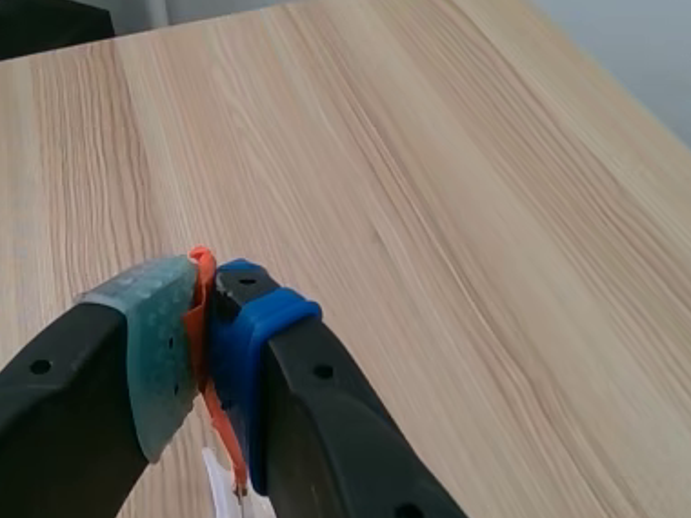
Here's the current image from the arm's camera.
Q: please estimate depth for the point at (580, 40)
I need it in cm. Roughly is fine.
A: 93
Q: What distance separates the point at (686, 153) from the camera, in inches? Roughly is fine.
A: 22
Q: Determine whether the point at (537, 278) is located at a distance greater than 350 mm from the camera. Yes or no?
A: yes
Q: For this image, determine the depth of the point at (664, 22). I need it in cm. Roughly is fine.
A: 87
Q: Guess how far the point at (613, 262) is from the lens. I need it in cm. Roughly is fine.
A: 49
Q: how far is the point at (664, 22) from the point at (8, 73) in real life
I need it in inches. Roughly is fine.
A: 29
